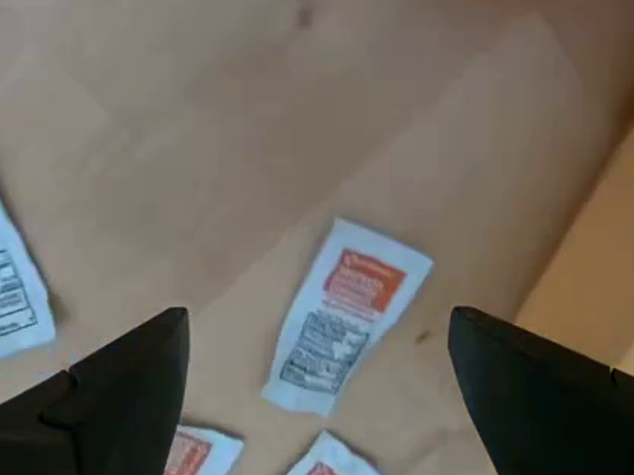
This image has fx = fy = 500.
which farther the point at (x=86, y=286) vs the point at (x=138, y=454) = point at (x=86, y=286)
d(the point at (x=503, y=342), the point at (x=463, y=147)) (mm) = 64
camera-nearest of the point at (x=503, y=342) and the point at (x=243, y=429) = point at (x=503, y=342)
real distance the point at (x=595, y=365) to the point at (x=243, y=429) (mm) = 106
depth reading for the point at (x=595, y=365) (mm) = 79
lens-to-point at (x=562, y=83) distance (mm) = 135
lens-to-point at (x=463, y=147) distance (mm) = 136
